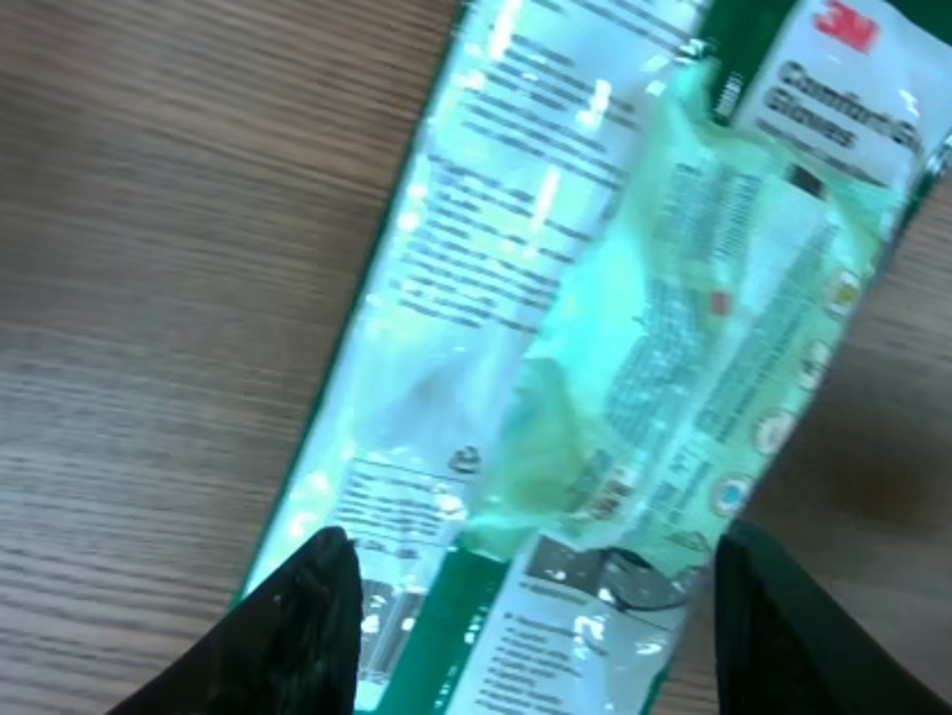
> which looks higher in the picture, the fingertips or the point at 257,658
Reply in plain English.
The fingertips are higher in the picture.
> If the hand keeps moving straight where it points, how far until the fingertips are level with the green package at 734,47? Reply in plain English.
0.120 metres from the fingertips.
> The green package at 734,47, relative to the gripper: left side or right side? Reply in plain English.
It's right for the green package at 734,47.
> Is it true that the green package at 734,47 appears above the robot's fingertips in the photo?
Yes.
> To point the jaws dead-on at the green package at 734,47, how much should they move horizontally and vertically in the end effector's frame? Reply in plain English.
You'd move 0.048 metres right and 0.048 metres up.
